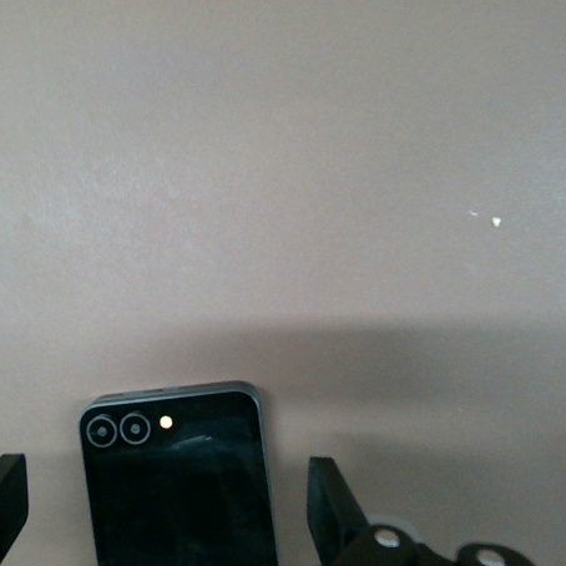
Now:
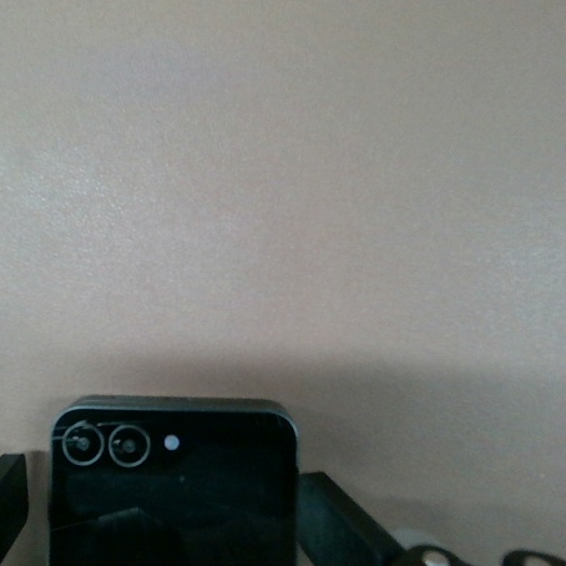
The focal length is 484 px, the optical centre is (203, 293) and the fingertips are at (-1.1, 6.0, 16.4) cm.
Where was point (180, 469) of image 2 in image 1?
[175, 441]
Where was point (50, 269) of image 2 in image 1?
[64, 273]
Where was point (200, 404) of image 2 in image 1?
[184, 391]
